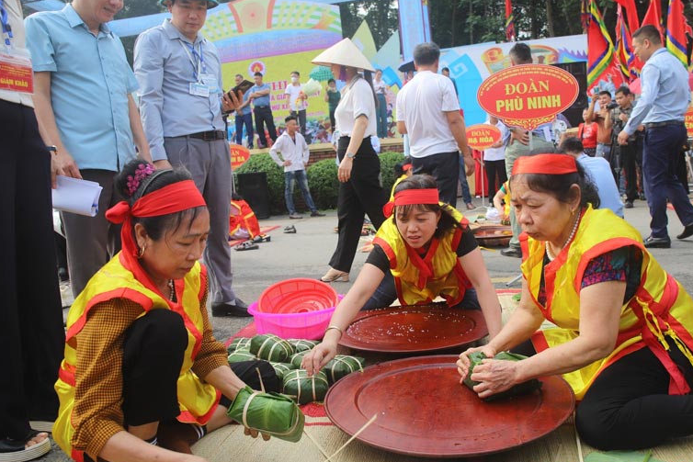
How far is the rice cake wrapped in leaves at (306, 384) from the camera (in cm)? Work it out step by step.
Edge pixels: (282, 386), (329, 386)
True size ≈ 19.1 cm
Size in pixels = 329 - 282 = 47 px
Focal length ≈ 590 px
Depth = focal length * true size / size in pixels = 590 * 19.1 / 47 = 239.8 cm
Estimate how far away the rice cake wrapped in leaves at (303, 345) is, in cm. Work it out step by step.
Edge pixels: (288, 342), (319, 342)
True size ≈ 15.1 cm
Size in pixels = 319 - 288 = 31 px
Depth = focal length * true size / size in pixels = 590 * 15.1 / 31 = 287.4 cm
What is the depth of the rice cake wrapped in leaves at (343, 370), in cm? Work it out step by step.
Edge pixels: (326, 377), (363, 359)
True size ≈ 17.8 cm
Size in pixels = sqrt((363 - 326)^2 + (377 - 359)^2) = 41 px
Depth = focal length * true size / size in pixels = 590 * 17.8 / 41 = 256.1 cm
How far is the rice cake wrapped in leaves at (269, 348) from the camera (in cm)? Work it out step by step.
Edge pixels: (250, 342), (294, 353)
True size ≈ 21.1 cm
Size in pixels = sqrt((294 - 250)^2 + (353 - 342)^2) = 45 px
Depth = focal length * true size / size in pixels = 590 * 21.1 / 45 = 276.6 cm
